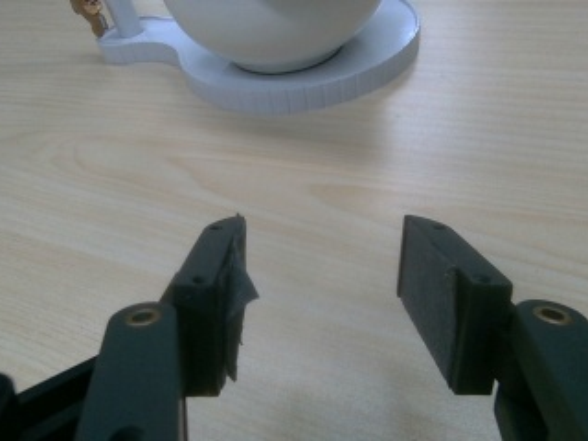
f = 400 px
Measured from the camera, point (212, 311) is 72 mm away.
The real-world distance between point (151, 184) and point (212, 311) is approximately 159 mm.
The segment joining point (221, 113) and point (541, 109) has a length of 175 mm.
The estimated depth of point (151, 184) from the camera is 214 mm.
Relative to the camera, point (221, 113) sits at a depth of 248 mm.
Checking point (541, 109) against point (504, 54), the one with less depth is point (541, 109).
The distance between the camera and point (243, 350) comes out to 143 mm.
The Euclidean distance from point (504, 54) to point (427, 372) measures 201 mm.
